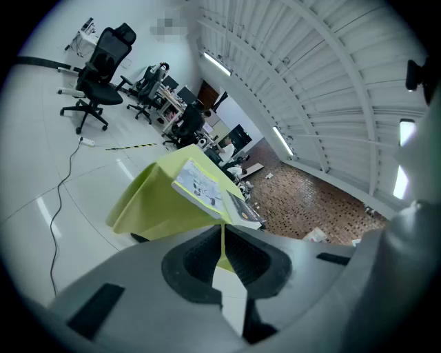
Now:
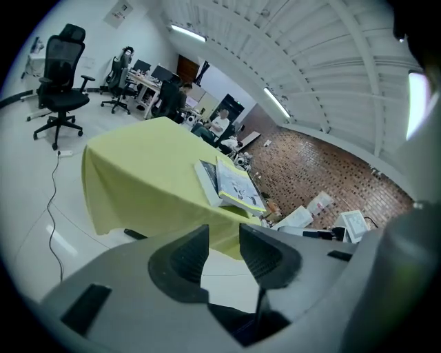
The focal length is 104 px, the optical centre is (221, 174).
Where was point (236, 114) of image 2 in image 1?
[243, 144]
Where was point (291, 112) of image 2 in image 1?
[295, 151]
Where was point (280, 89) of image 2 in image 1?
[287, 129]
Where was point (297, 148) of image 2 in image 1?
[296, 184]
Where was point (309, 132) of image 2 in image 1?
[309, 171]
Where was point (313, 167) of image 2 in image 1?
[310, 204]
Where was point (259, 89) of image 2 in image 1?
[268, 126]
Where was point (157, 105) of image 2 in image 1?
[178, 124]
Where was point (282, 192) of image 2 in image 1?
[278, 225]
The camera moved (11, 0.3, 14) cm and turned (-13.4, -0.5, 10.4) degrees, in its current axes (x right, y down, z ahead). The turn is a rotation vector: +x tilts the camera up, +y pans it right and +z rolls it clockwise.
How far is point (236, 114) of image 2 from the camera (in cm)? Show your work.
Match in image 1: (243, 144)
Lens distortion: too large to triangulate
Estimated depth ≈ 703.4 cm
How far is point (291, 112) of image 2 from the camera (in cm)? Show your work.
Match in image 1: (295, 151)
Lens distortion: too large to triangulate
Estimated depth ≈ 307.9 cm
